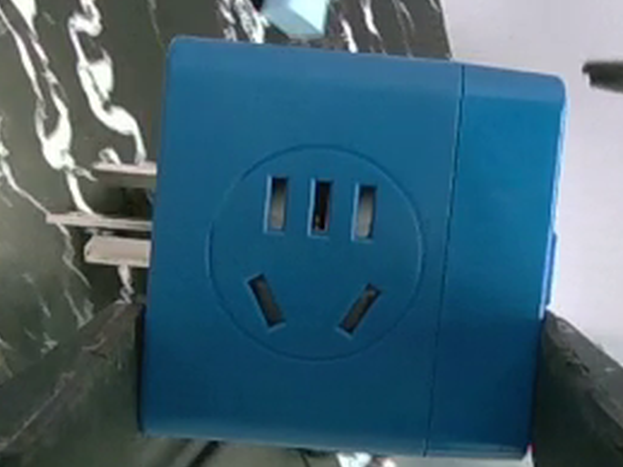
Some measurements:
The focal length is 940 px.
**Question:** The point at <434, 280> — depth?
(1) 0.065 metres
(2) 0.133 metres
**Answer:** 2

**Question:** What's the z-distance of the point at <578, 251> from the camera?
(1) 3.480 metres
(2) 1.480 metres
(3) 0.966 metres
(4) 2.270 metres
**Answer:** 3

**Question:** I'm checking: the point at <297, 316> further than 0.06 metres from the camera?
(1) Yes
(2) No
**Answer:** 1

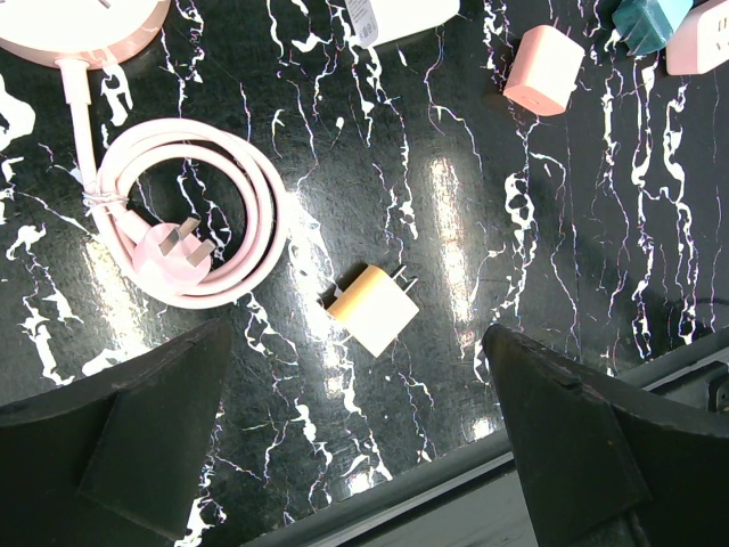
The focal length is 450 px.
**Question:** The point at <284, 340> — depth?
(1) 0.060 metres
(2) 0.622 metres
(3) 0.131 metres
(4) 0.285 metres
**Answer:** 4

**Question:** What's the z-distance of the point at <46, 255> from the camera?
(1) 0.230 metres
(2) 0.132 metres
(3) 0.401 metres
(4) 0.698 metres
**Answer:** 1

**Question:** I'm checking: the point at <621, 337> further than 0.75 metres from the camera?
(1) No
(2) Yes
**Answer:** 1

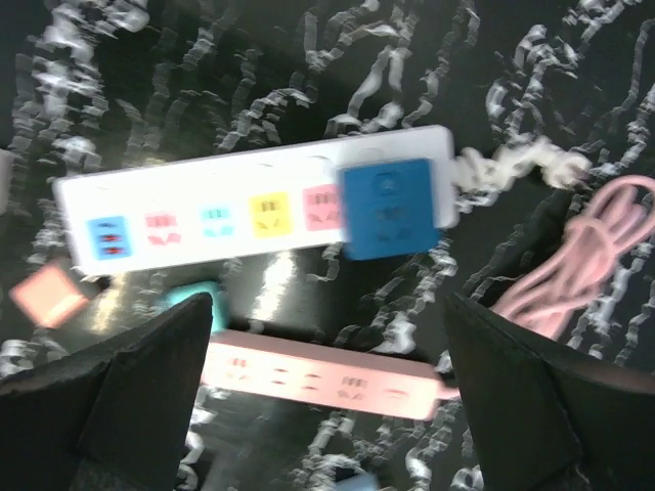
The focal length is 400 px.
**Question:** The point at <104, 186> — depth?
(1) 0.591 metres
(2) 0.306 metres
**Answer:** 2

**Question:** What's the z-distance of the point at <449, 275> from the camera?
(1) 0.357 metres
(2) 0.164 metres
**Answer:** 1

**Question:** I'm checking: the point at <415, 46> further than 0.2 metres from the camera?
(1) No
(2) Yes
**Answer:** 2

